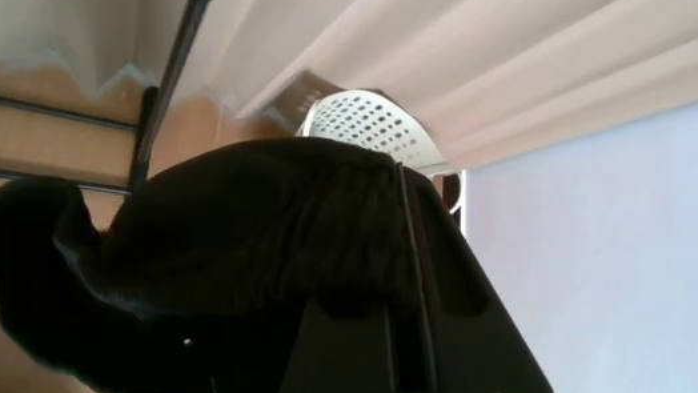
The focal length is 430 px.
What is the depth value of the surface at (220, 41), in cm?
98.2 cm
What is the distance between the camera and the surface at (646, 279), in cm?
97.0 cm
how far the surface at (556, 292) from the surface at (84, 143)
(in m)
1.286 m
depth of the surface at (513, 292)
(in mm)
1291 mm
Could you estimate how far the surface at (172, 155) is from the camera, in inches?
45.6 in
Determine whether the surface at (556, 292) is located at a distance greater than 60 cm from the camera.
Yes
